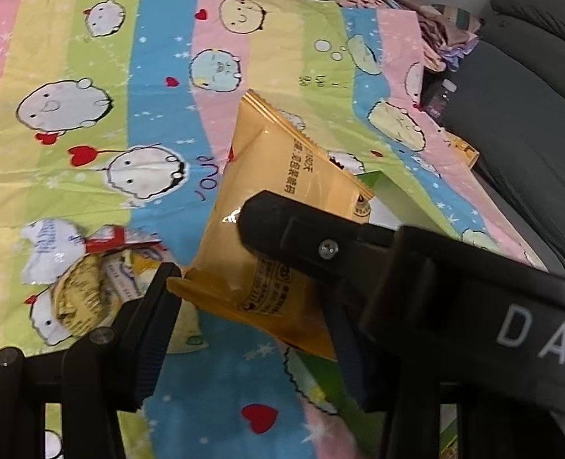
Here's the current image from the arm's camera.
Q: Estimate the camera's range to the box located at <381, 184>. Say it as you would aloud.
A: forty-one centimetres
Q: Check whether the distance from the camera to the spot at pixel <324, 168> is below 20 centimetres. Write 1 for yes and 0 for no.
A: 1
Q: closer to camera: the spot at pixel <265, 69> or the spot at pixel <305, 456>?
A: the spot at pixel <305, 456>
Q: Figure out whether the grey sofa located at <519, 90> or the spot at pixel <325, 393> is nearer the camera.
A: the spot at pixel <325, 393>
